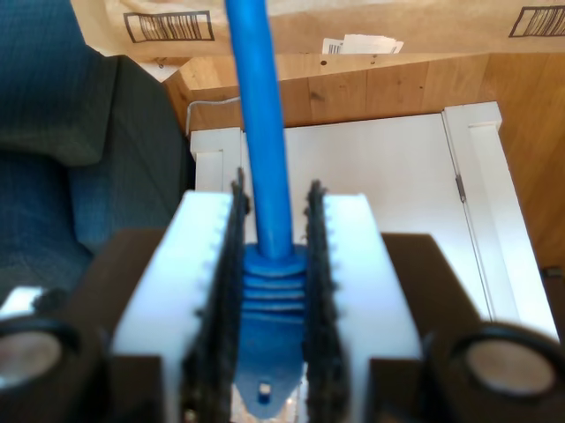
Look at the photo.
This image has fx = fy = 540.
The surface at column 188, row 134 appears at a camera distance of 2.04 m.
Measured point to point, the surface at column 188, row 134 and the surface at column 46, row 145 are 1.03 m apart.
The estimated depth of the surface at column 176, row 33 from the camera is 0.49 m.
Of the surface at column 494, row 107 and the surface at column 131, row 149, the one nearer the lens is the surface at column 131, row 149.
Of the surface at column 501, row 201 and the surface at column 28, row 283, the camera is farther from the surface at column 501, row 201.
